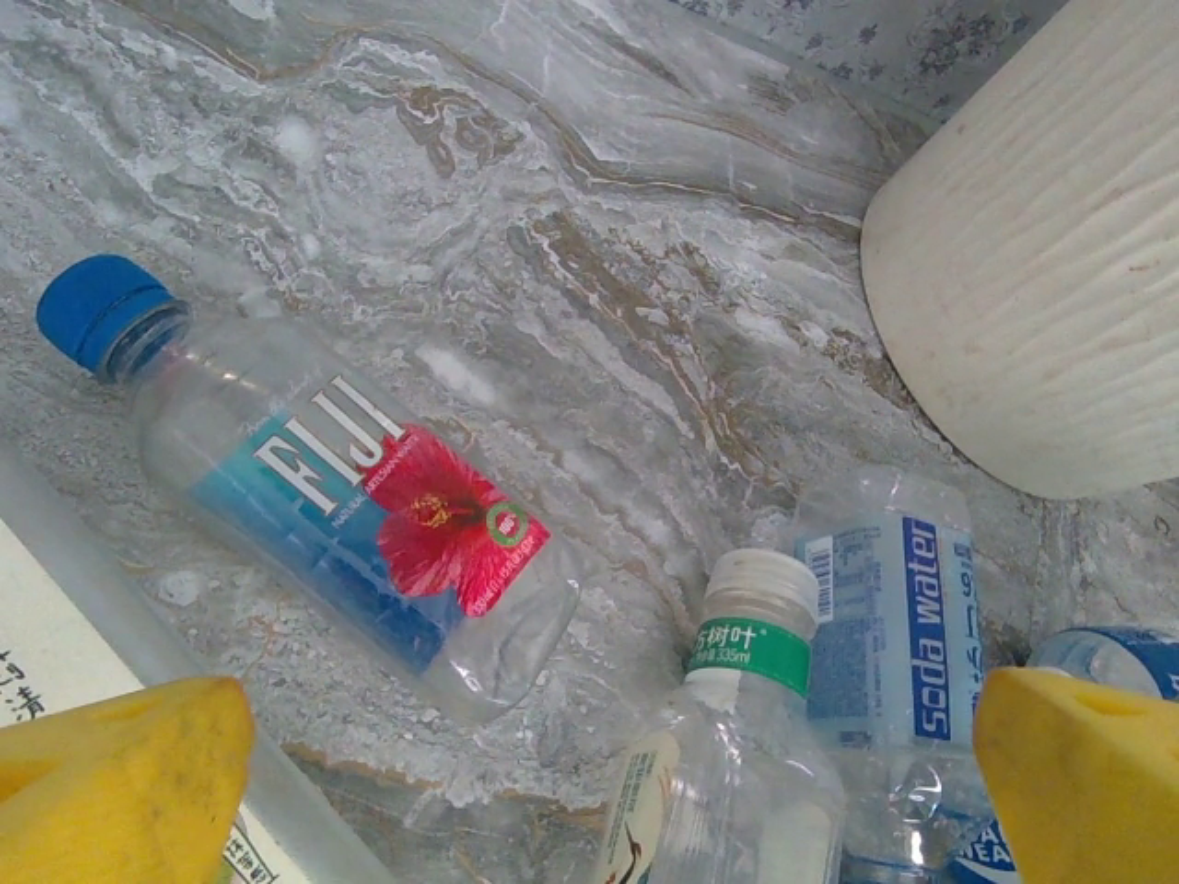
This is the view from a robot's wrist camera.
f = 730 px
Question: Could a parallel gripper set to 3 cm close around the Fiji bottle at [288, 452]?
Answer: no

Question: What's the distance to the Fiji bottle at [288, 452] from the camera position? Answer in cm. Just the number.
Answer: 18.1

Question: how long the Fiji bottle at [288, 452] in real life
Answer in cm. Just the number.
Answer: 16.1

